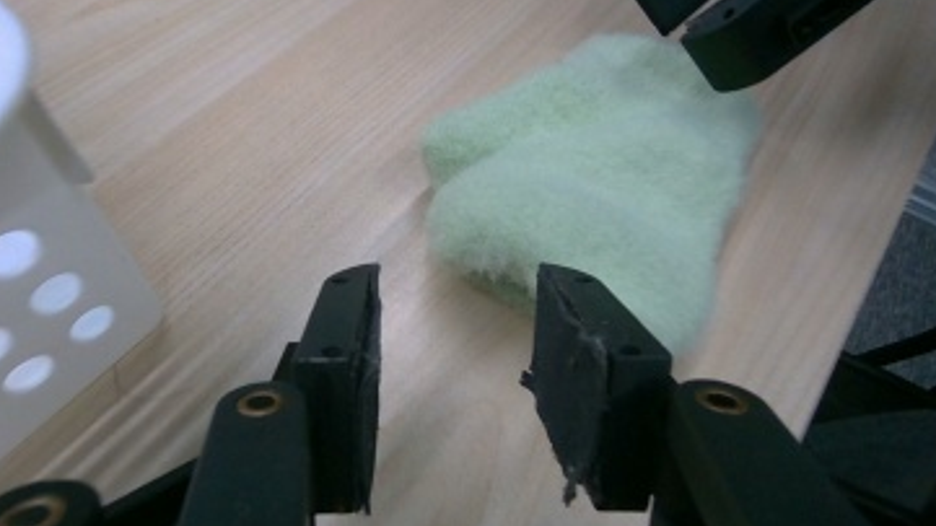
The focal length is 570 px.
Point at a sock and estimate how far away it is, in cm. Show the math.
Location: (597, 180)
Opposite edges: (429, 127), (733, 214)
Span in the image = √((733 − 429)² + (214 − 127)²) = 316 px
Actual span ≈ 8.0 cm
Distance = focal length × actual span / span in the image = 570 × 8.0 / 316 = 14.4 cm
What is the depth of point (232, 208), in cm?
16.1
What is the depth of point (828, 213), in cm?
16.5
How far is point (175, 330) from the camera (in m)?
0.143
